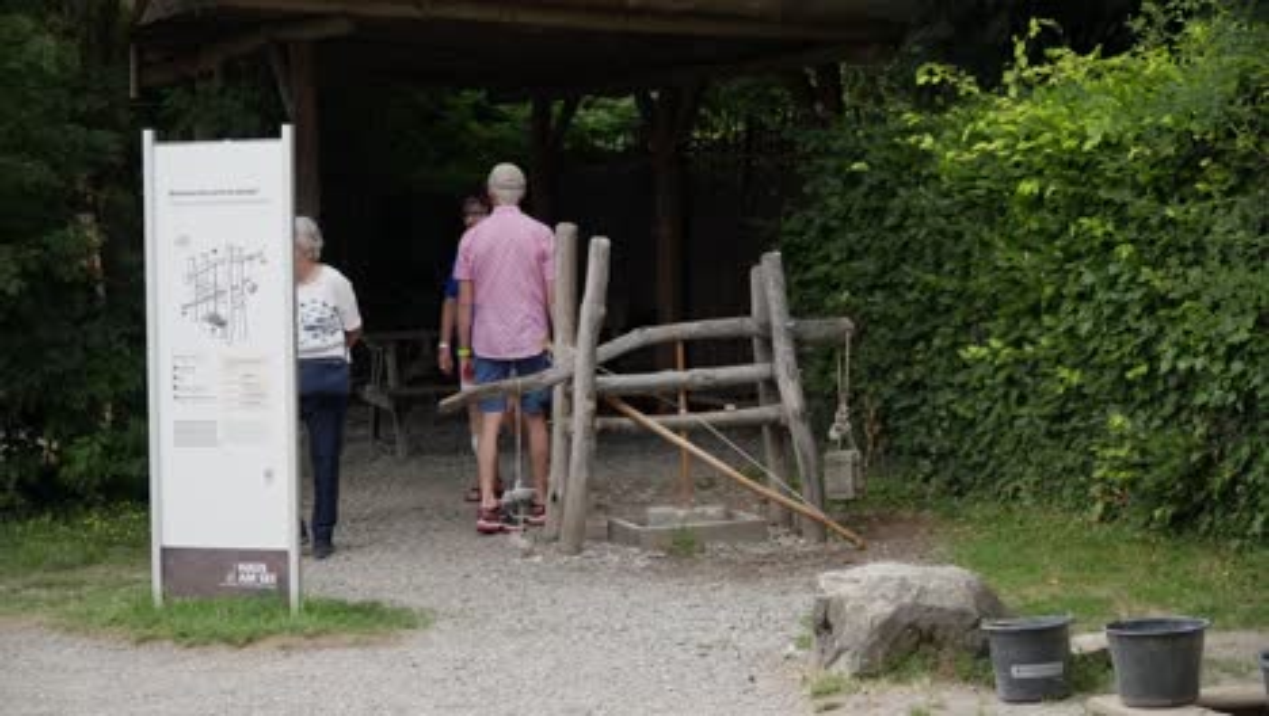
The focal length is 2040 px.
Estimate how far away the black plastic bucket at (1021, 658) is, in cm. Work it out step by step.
Opposite edges: (981, 628), (1070, 628)
Actual size ≈ 28.8 cm
Apparent size = 1070 - 981 = 89 px
Distance = focal length · actual size / apparent size = 2040 · 28.8 / 89 = 660.1 cm
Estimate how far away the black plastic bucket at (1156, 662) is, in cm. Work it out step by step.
Opposite edges: (1104, 628), (1207, 628)
Actual size ≈ 31.0 cm
Apparent size = 1207 - 1104 = 103 px
Distance = focal length · actual size / apparent size = 2040 · 31.0 / 103 = 614.0 cm
